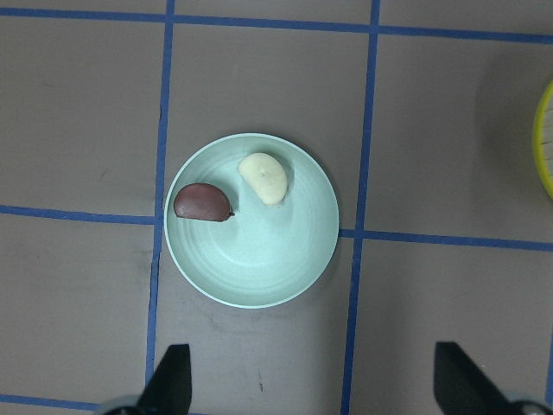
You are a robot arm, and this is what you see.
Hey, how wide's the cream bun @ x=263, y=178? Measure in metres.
0.043 m
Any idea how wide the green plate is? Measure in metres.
0.203 m
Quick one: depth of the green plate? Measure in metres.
0.480 m
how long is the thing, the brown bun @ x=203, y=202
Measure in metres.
0.061 m
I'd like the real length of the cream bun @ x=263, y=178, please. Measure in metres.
0.061 m
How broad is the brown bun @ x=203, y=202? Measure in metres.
0.042 m
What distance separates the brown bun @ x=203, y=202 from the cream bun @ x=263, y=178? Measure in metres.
0.073 m
